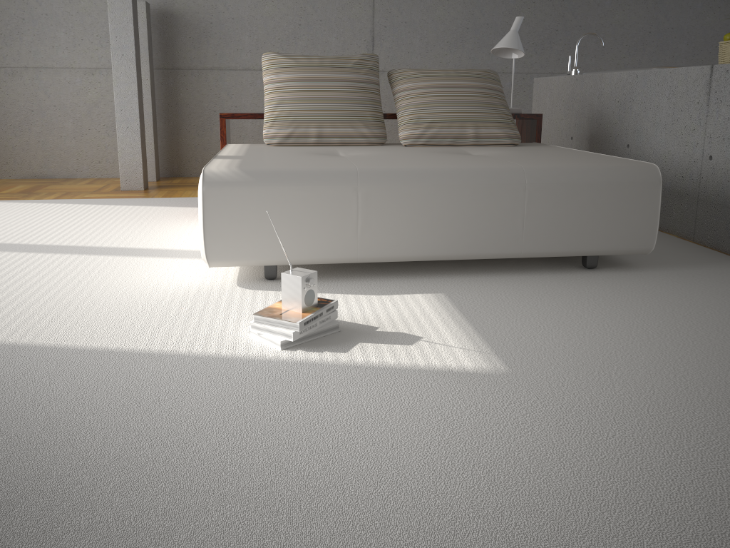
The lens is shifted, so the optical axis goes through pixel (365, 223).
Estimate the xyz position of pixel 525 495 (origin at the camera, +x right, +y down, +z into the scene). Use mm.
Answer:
(341, 576, 1336)

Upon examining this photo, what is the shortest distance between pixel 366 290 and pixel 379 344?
2.01 ft

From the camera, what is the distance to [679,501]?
1.32 meters

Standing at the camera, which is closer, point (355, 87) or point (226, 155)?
point (226, 155)

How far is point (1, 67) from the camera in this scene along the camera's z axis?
612 centimetres

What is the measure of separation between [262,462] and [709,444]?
3.54 feet

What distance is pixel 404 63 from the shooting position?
6.64m

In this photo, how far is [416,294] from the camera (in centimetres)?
270

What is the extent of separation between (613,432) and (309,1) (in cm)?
567

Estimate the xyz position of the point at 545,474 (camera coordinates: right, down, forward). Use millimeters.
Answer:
(404, 562, 1409)

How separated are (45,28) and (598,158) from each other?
212 inches

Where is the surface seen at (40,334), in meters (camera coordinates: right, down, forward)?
(-1.14, 0.39, 2.22)

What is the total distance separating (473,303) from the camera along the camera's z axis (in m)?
2.58

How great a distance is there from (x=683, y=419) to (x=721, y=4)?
22.5ft

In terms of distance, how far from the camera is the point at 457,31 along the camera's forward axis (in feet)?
21.8

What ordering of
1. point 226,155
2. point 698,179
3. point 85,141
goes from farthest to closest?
point 85,141 → point 698,179 → point 226,155

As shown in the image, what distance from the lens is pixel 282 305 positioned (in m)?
2.21

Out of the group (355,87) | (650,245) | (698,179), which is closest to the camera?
(650,245)

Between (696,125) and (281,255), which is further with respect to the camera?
(696,125)

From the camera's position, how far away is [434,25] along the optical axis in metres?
6.61

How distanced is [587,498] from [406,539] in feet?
1.35

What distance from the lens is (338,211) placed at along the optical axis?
9.12 feet

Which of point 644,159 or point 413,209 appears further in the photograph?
point 644,159
